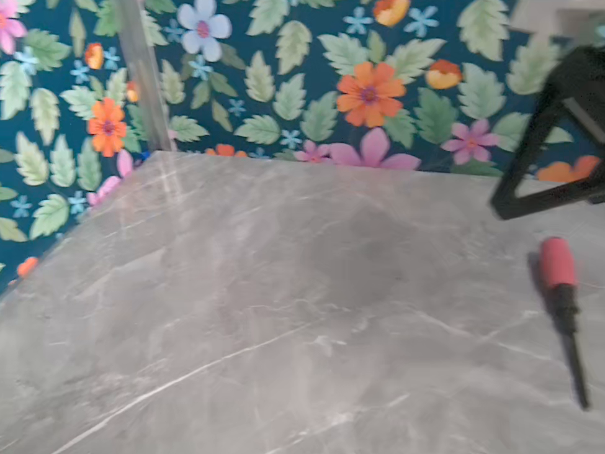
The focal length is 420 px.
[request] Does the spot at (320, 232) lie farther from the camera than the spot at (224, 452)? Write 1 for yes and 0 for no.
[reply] 1
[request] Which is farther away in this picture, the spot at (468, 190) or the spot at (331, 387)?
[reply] spot at (468, 190)
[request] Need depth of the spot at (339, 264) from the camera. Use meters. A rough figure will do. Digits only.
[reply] 0.49
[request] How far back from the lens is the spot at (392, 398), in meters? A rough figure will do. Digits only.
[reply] 0.36
